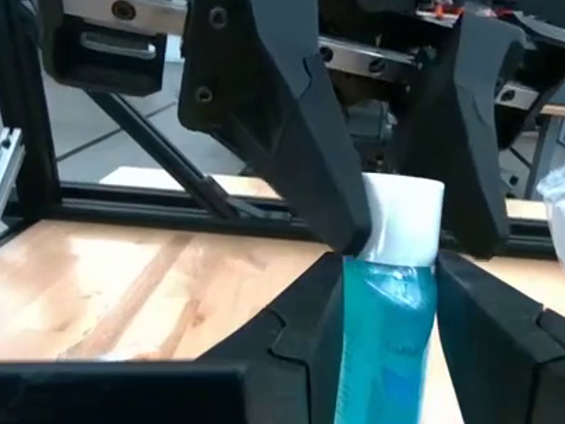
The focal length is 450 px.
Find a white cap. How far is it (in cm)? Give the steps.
Location: (405, 198)
Opposite edges: (397, 265), (404, 176)
Size in the image = √((404 - 397)² + (265 - 176)²) = 89 px
Real size ≈ 2.0 cm
Distance = focal length · real size / size in the image = 450 · 2.0 / 89 = 10.1 cm
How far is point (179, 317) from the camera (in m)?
0.38
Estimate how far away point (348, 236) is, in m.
0.10
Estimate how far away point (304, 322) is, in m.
0.07
